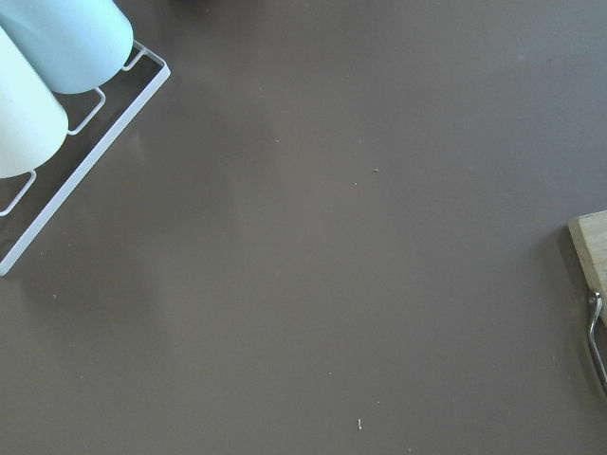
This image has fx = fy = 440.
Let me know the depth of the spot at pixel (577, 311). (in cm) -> Approximately 36.4 cm
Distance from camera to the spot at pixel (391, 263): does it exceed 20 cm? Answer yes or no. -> Yes
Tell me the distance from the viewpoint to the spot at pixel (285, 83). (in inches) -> Approximately 15.7 in
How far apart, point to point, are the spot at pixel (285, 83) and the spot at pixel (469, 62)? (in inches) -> Approximately 6.7 in
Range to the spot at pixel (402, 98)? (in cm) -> Approximately 39.8 cm
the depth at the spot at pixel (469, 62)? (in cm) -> Approximately 40.6 cm
